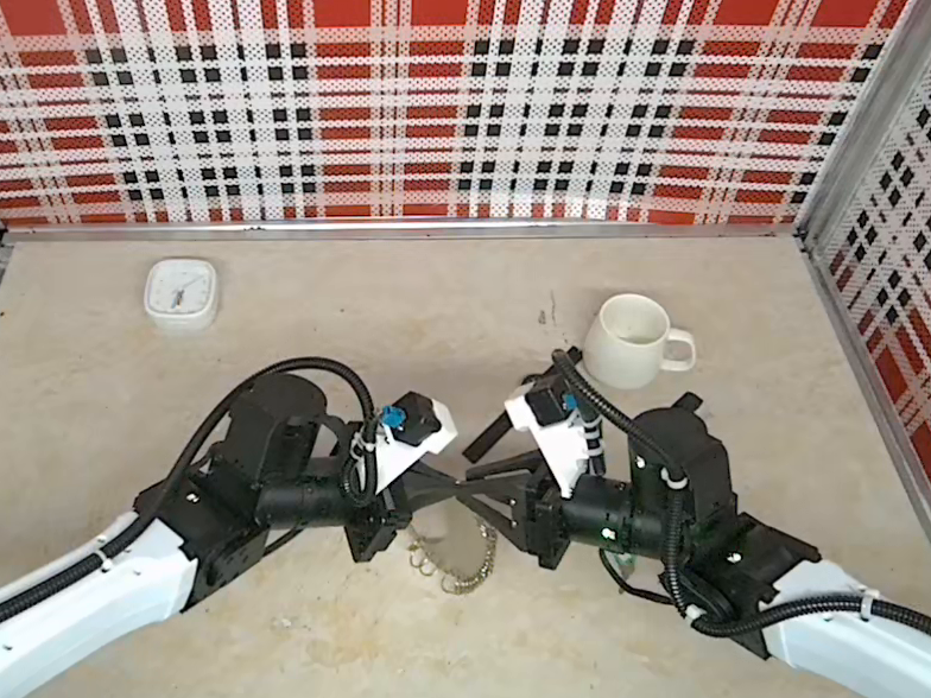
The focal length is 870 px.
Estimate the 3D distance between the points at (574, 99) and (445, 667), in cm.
72.0
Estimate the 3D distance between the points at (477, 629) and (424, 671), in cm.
6.8
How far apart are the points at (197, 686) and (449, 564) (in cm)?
27.7
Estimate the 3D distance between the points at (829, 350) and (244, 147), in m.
0.816
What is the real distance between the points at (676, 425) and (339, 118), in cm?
67.8
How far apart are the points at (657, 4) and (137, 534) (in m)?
0.847
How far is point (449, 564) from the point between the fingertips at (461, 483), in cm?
16.8
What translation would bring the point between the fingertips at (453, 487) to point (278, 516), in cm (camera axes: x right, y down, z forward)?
-14.4, 0.3, -9.7
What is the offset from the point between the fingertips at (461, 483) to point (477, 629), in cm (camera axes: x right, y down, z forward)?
2.8, 16.8, 10.2
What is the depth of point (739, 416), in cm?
105.6
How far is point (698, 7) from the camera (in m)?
1.031
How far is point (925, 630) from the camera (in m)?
0.515
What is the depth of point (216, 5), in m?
1.025
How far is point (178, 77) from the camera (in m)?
1.105
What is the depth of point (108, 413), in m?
1.055
